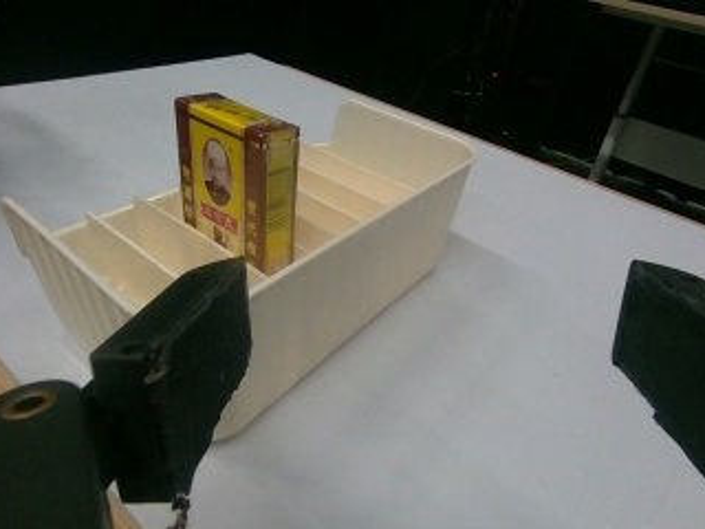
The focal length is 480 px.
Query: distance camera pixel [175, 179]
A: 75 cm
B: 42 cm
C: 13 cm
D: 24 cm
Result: B
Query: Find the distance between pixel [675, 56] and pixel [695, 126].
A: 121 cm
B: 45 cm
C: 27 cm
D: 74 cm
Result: C
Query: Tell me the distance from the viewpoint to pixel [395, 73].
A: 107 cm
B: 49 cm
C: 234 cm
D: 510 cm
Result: C
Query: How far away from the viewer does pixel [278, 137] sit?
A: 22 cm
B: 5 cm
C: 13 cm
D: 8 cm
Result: A
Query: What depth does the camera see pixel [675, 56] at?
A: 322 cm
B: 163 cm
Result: B
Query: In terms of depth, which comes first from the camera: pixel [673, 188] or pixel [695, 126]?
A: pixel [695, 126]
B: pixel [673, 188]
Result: A
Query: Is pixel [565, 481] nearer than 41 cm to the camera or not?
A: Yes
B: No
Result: A
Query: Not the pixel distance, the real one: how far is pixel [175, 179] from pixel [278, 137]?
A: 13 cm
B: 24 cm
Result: B
